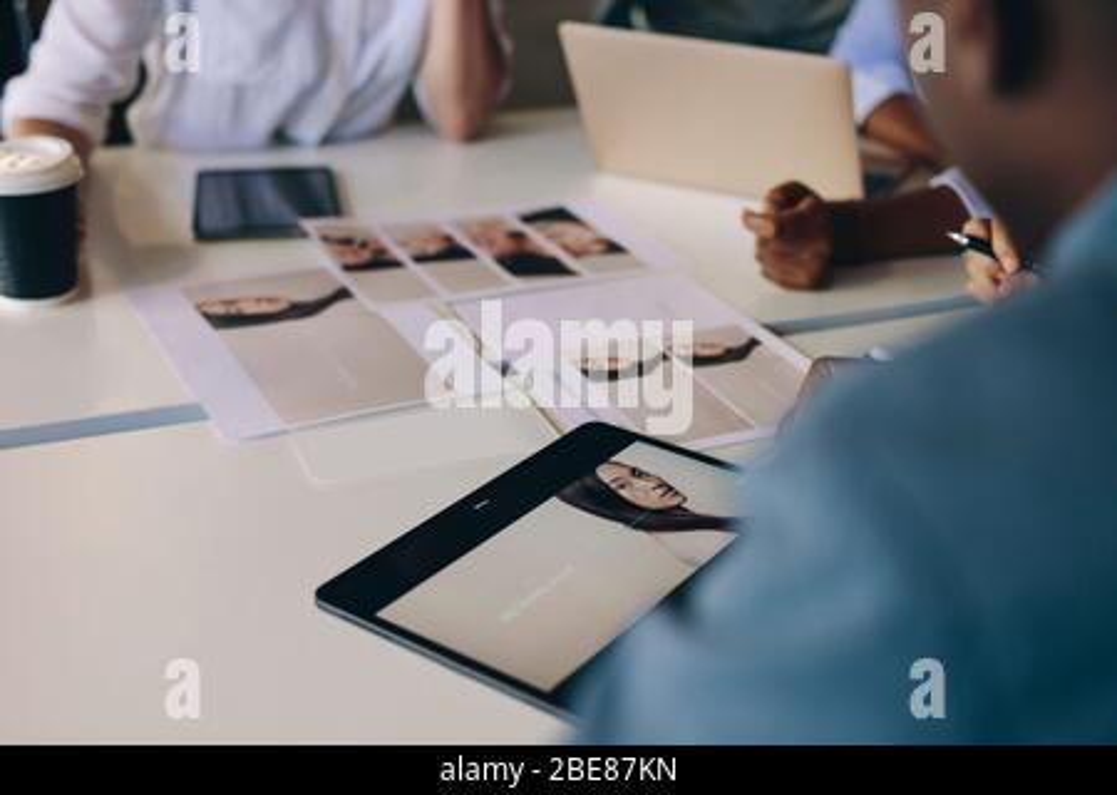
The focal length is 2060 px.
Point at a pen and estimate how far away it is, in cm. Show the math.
Position in the image: (986, 249)
Edges: (946, 234), (1038, 272)
Size in pixels = √((1038 − 946)² + (272 − 234)²) = 100 px
True size ≈ 7.8 cm
Depth = focal length × true size / size in pixels = 2060 × 7.8 / 100 = 160.7 cm
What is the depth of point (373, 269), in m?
1.69
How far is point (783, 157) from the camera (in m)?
1.85
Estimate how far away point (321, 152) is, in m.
2.00
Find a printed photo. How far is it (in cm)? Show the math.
Position in the image: (311, 346)
Edges: (187, 291), (423, 396)
Size in pixels = √((423 − 187)² + (396 − 291)²) = 258 px
True size ≈ 19.5 cm
Depth = focal length × true size / size in pixels = 2060 × 19.5 / 258 = 155.7 cm
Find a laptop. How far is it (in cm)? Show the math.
Position in the image: (713, 113)
Edges: (572, 78), (857, 145)
Size in pixels = √((857 − 572)² + (145 − 78)²) = 293 px
True size ≈ 26.5 cm
Depth = focal length × true size / size in pixels = 2060 × 26.5 / 293 = 186.3 cm
